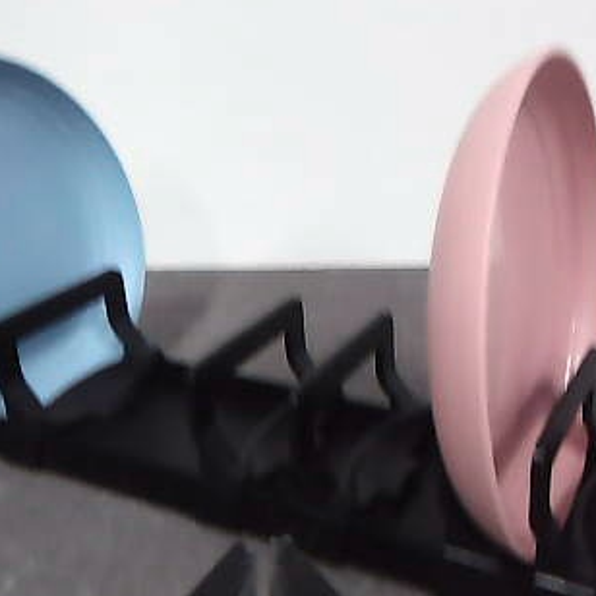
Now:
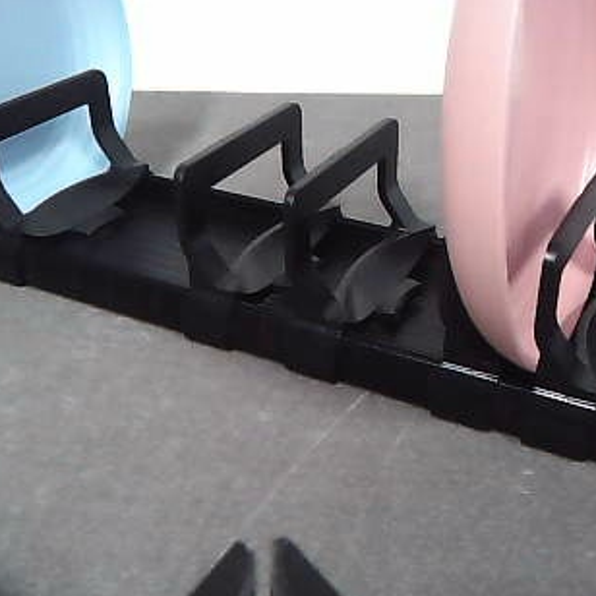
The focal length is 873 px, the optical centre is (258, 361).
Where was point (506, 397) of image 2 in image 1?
[507, 583]
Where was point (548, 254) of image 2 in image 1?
[537, 453]
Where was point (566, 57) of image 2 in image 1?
[542, 255]
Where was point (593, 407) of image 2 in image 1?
[590, 595]
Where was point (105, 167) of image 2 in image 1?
[120, 352]
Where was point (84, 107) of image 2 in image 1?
[100, 297]
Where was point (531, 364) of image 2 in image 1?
[528, 553]
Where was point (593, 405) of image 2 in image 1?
[591, 592]
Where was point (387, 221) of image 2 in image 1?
[386, 405]
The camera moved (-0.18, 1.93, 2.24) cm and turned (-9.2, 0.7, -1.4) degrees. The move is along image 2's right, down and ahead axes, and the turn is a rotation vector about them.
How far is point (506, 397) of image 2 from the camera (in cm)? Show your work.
Match in image 1: (507, 583)
Lens distortion: small
With the camera's turn undone = (507, 583) rotated by (9.2, -0.7, 1.4) degrees = (485, 444)
Shift in y = 444 - 397 = 47 px
Pixels from centre = 444 - 361 = 83 px
Depth = (focal length × move down - pixels from centre × move ahead) / shift = (873 × 1.93 - 83 × 2.24) / 47 = (1684.89 - 185.92) / 47 = 1498.97 / 47 = 31.9 cm
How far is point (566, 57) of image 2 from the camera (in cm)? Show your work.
Match in image 1: (542, 255)
Lens distortion: small
With the camera's turn undone = (542, 255) rotated by (9.2, -0.7, 1.4) degrees = (544, 117)
Shift in y = 117 - 57 = 60 px
Pixels from centre = 117 - 361 = -244 px
Depth = (focal length × move down - pixels from centre × move ahead) / shift = (873 × 1.93 - (-244) × 2.24) / 60 = (1684.89 - (-546.56)) / 60 = 2231.45 / 60 = 37.2 cm
